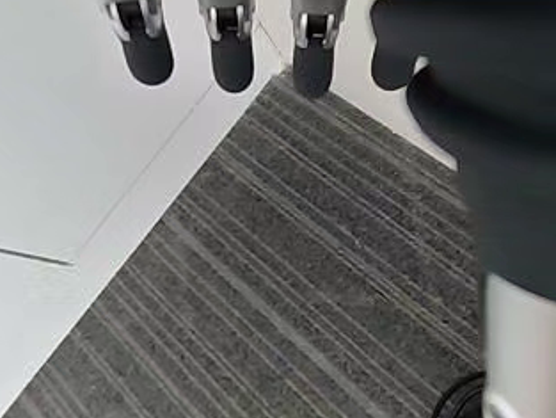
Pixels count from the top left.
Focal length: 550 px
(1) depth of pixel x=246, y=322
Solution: approx. 71.3 centimetres
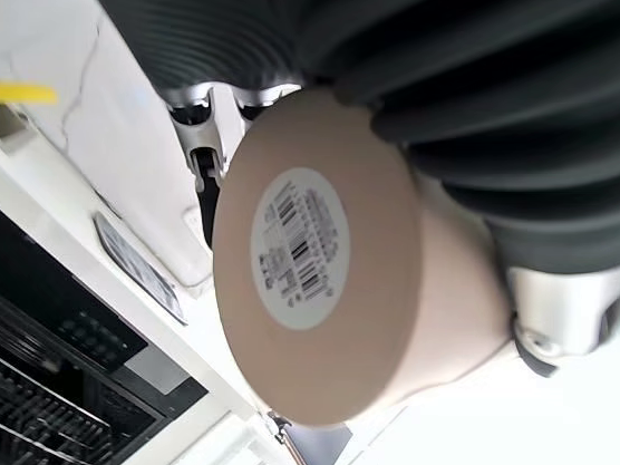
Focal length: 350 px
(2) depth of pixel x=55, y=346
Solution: approx. 59.6 centimetres
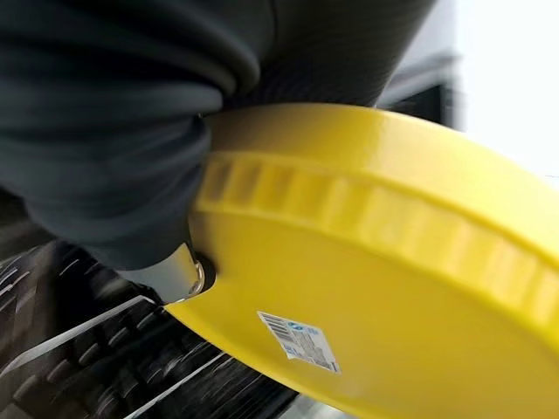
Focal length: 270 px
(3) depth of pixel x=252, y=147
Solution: approx. 7.4 centimetres
